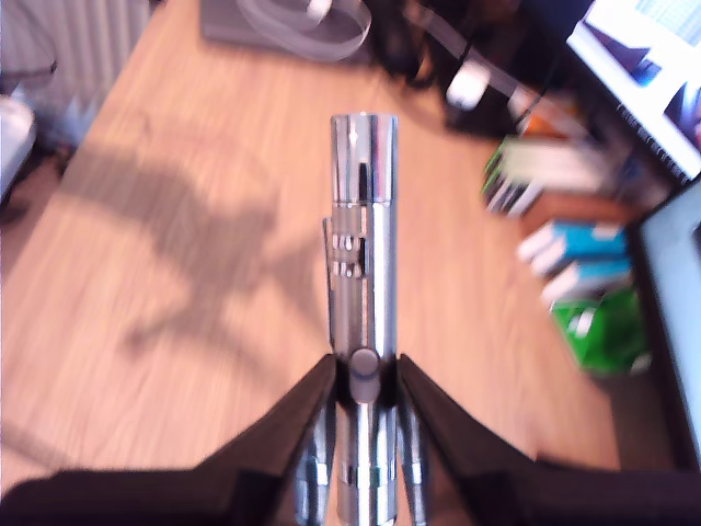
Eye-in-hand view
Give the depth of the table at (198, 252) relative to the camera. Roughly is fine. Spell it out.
Forty-four centimetres
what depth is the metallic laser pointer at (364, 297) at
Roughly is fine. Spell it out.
Twelve centimetres
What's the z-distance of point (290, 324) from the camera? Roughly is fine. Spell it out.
Forty-three centimetres
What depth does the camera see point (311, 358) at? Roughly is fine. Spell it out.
Forty-two centimetres
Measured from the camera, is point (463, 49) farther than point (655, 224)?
Yes
